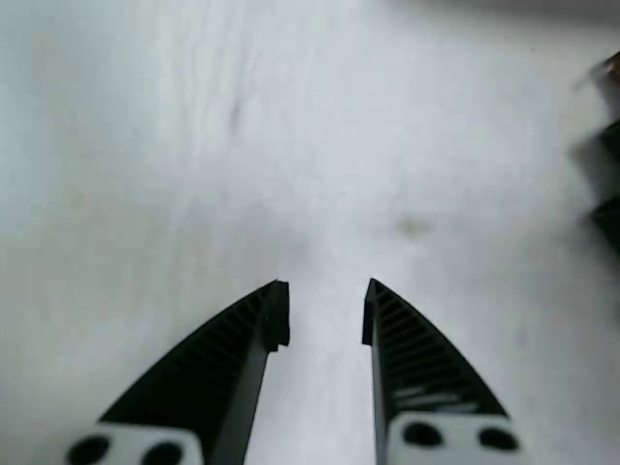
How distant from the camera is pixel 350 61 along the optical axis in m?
0.16

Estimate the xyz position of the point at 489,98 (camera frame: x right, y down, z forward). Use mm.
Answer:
(64, -49, 158)

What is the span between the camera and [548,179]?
0.15 meters

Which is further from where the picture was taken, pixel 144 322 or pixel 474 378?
pixel 144 322

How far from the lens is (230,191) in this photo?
16.1cm

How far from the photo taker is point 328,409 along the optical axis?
0.15m

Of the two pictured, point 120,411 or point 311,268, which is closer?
point 120,411

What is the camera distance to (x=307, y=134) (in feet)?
0.53

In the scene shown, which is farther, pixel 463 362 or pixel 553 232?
pixel 553 232

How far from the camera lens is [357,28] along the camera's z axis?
162 millimetres

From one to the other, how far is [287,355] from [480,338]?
0.223ft

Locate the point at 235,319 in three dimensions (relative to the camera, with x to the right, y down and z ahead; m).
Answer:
(-0.020, 0.023, 0.116)

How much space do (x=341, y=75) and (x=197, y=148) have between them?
60 millimetres

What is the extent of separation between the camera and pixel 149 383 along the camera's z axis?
3.58 inches

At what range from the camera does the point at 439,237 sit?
0.16 meters

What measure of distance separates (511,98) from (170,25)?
0.13m

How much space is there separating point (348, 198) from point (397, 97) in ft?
0.14

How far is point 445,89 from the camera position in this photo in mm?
159

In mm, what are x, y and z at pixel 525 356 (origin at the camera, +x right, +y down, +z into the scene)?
(74, 43, 152)

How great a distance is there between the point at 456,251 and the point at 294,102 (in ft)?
0.26

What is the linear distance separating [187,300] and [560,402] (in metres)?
0.14
